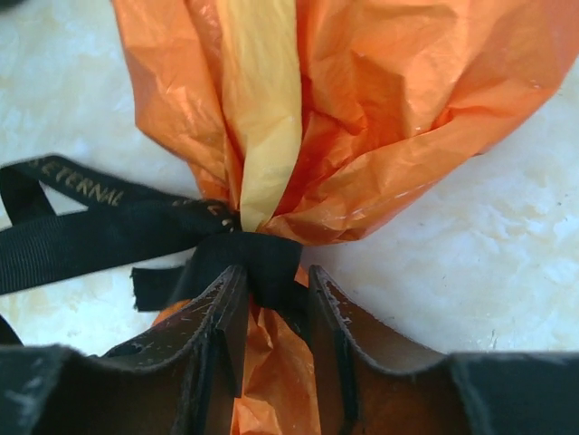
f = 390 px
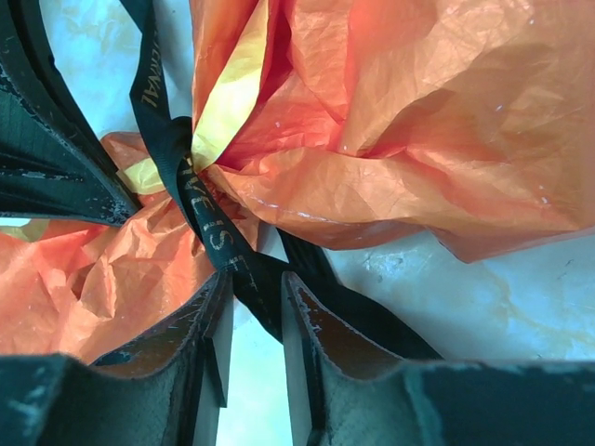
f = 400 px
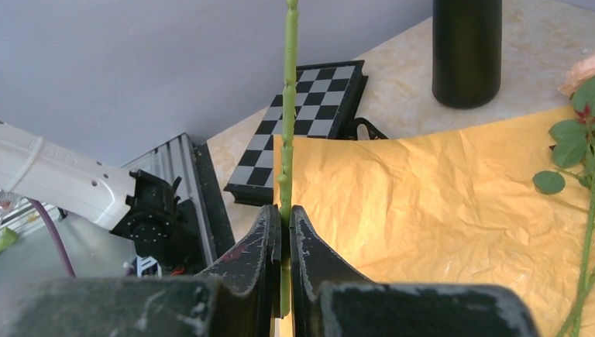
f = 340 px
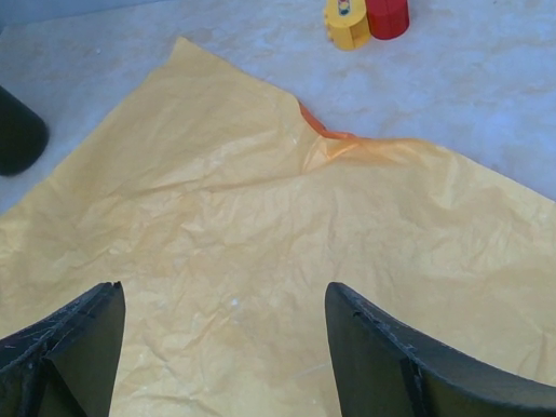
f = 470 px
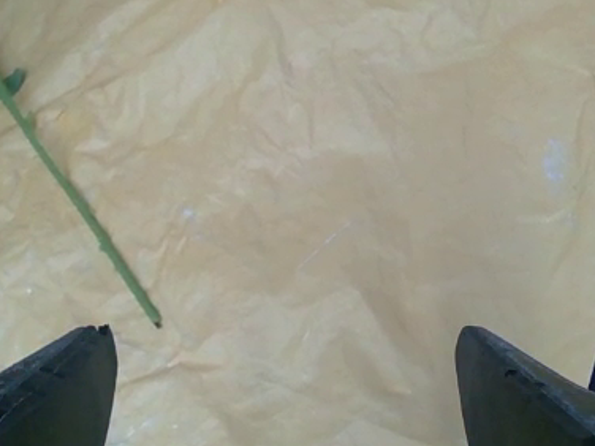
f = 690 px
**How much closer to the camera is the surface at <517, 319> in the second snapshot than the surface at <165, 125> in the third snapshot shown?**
56.2 centimeters

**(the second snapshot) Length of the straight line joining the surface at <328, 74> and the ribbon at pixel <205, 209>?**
6.5 centimeters

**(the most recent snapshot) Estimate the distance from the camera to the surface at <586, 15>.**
33.8 centimeters

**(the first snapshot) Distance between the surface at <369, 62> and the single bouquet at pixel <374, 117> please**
2.1 centimeters

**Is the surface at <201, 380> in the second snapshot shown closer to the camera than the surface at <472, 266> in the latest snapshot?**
yes

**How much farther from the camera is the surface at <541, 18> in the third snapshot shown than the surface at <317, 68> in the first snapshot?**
44.8 centimeters

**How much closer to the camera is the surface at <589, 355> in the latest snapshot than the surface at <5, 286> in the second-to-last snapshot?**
19.0 centimeters

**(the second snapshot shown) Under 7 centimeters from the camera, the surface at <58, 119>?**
no

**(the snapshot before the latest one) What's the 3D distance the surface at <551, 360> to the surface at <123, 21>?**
66.6 centimeters

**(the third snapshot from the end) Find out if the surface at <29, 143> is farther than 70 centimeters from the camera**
no

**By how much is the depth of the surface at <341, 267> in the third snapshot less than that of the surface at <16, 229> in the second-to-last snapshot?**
43.4 centimeters

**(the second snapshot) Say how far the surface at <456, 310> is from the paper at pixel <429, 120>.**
10.2 centimeters

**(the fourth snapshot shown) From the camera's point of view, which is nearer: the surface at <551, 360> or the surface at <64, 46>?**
the surface at <551, 360>

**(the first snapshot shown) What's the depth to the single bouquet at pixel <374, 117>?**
14.8 centimeters

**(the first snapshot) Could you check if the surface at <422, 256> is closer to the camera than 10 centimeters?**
no

